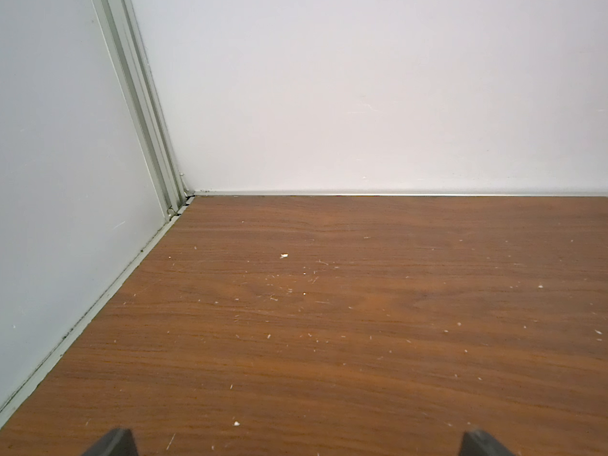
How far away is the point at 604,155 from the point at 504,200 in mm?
129

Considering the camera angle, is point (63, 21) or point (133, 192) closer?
point (63, 21)

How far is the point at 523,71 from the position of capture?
1.243ft

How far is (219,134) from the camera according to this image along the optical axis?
17.90 inches

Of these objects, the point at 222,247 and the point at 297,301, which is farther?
the point at 222,247

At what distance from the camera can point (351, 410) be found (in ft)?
0.678

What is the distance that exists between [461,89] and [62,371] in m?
0.482

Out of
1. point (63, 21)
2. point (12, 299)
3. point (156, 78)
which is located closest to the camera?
point (12, 299)

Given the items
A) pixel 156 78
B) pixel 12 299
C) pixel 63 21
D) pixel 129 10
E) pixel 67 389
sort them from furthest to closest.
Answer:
pixel 156 78
pixel 129 10
pixel 63 21
pixel 12 299
pixel 67 389

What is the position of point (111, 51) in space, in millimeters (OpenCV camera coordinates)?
(-227, -193, 387)

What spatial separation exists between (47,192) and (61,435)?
0.702ft

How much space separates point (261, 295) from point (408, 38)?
0.312 meters

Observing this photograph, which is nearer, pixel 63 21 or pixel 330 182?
pixel 63 21

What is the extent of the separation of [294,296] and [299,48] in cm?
27.8

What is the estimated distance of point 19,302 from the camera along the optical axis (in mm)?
280

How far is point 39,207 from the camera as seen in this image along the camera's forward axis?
30.5cm

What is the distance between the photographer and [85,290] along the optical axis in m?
0.343

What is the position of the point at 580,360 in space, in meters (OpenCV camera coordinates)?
(0.195, 0.088, 0.227)

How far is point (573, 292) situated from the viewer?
0.280 metres

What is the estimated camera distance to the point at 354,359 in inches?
9.35

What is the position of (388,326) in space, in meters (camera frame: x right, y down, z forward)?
(0.068, 0.076, 0.262)

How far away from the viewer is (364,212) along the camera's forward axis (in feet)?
1.353

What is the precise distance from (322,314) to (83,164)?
0.984 feet
